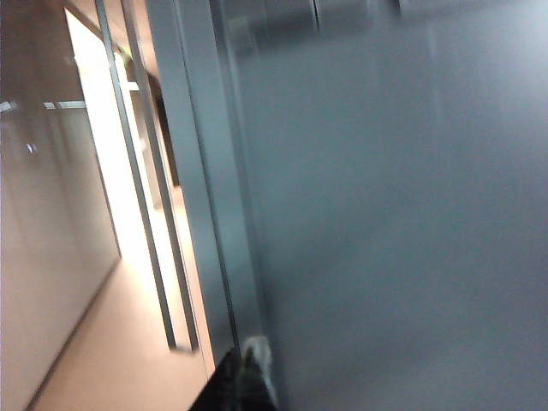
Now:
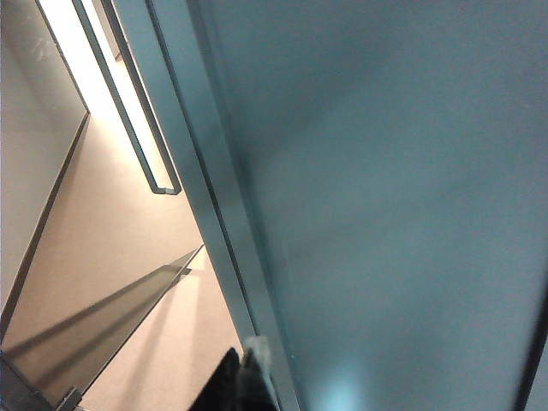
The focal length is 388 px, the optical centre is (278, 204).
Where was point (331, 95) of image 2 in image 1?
[364, 354]
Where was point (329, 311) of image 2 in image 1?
out of view
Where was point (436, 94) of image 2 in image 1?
[455, 367]
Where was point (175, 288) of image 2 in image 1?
out of view
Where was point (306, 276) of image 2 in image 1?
out of view
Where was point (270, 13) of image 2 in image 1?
[315, 288]
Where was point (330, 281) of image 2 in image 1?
out of view
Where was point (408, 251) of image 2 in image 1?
out of view
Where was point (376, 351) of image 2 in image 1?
out of view
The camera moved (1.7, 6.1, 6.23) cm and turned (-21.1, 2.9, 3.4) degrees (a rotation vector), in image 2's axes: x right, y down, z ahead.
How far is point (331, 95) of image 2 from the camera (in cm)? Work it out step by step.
Same point in image 1: (364, 354)
Lens distortion: small
Corrected for the turn = (364, 354) rotated by (21.1, -2.9, -3.4) degrees = (343, 199)
Disparity in y = 199 - 95 = 104 px
Pixels from centre = 199 - 204 = -5 px
Depth = (focal length * move down - pixels from centre * move ahead) / disparity = (388 * 6.1 - (-5) * 6.23) / 104 = (2366.8 - (-31.15)) / 104 = 2397.95 / 104 = 23.1 cm
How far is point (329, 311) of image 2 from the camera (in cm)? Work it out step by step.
Same point in image 1: out of view, so can't triangulate
Depth ~ 34.1 cm
